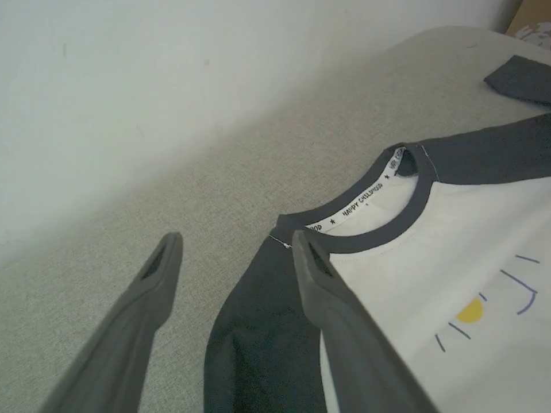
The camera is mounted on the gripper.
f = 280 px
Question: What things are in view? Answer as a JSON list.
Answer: ["shirt with dark sleeves", "gripper fingers", "grey surface", "white wall", "brown object in the corner"]

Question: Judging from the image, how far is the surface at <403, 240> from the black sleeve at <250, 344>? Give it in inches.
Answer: About 5.9 inches

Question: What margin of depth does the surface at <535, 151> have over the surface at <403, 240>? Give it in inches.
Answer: About 1.9 inches

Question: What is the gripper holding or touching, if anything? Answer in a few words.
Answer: Possibly touching the shirt, not gripping it

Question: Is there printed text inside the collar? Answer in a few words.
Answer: Yes, there is

